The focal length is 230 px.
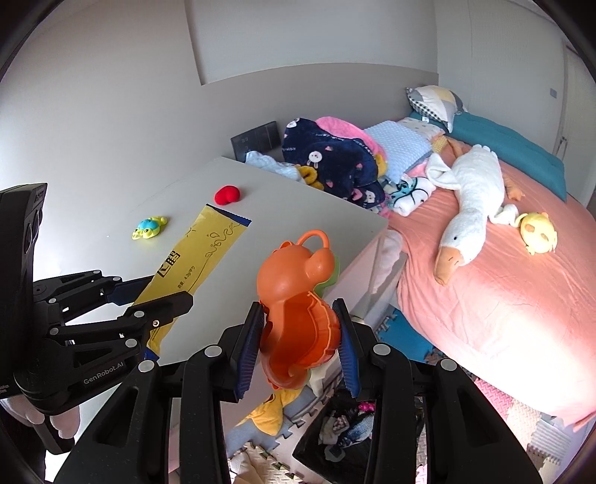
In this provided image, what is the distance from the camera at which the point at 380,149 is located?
62.3 cm

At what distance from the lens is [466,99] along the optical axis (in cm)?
156.1

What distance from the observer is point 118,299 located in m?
0.13

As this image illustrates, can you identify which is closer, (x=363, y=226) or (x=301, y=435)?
(x=363, y=226)

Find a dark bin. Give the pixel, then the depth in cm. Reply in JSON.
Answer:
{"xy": [346, 428], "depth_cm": 62.3}

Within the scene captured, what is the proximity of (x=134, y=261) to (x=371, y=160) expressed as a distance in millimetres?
579

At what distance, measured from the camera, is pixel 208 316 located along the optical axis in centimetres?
25.0

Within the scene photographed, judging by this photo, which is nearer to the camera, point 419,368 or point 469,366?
point 419,368

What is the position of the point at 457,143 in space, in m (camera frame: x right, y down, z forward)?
(1.053, -0.706, 1.109)

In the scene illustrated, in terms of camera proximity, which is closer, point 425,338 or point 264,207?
point 264,207

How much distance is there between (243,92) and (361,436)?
46.52 inches

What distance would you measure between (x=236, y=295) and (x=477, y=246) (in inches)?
25.89

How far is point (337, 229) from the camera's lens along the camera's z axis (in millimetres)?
323

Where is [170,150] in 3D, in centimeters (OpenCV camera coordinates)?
(-31.9, -24.9, 46.9)

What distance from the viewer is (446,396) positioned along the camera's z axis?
0.05 meters

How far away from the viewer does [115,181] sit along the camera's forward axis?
1.291 feet

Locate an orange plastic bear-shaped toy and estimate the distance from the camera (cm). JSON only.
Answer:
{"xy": [298, 298], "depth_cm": 10.3}

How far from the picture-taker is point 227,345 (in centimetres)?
8.3
